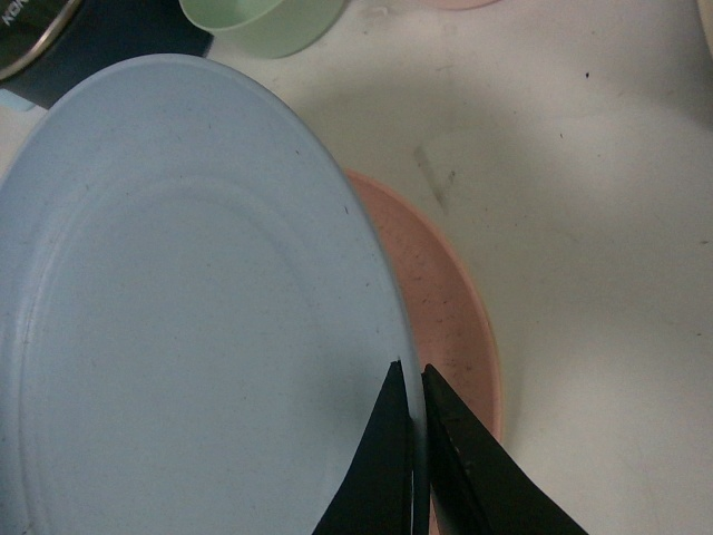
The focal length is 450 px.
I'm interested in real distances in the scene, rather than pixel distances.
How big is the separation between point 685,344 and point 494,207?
93 millimetres

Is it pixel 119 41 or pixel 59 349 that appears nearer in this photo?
pixel 59 349

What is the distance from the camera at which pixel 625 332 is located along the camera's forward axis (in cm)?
17.4

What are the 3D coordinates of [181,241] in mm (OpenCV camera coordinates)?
(-61, -11, 154)

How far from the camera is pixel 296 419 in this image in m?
0.125

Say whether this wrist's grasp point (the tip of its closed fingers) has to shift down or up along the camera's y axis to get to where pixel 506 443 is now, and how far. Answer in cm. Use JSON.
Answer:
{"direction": "down", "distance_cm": 4.9}

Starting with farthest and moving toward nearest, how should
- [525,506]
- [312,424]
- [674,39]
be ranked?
[674,39], [312,424], [525,506]

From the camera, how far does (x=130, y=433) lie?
0.520 feet

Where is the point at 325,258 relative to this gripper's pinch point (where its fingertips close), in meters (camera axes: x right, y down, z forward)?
(-0.016, -0.027, 0.020)

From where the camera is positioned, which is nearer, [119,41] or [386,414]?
[386,414]

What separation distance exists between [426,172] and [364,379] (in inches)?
5.61

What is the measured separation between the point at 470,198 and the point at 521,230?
2.9 centimetres

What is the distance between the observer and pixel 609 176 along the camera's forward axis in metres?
0.189

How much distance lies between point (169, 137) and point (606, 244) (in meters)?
0.175

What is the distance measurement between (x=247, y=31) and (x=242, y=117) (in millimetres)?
164

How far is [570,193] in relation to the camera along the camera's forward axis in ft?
0.639

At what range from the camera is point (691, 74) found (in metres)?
0.183

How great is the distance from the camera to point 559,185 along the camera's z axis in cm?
19.8

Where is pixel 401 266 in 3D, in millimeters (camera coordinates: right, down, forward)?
(21, -3, 210)

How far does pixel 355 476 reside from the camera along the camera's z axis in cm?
7.0

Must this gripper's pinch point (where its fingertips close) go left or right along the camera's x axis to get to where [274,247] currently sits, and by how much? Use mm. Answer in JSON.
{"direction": "left", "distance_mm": 33}

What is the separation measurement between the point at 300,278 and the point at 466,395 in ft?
0.316

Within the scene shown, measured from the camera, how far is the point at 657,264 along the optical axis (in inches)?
6.82

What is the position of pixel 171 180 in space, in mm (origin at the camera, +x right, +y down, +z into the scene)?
(-66, -33, 157)

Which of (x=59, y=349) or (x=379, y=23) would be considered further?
(x=379, y=23)

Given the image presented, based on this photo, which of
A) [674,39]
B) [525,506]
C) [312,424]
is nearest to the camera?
[525,506]

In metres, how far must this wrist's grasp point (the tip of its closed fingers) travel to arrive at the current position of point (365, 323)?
0.018
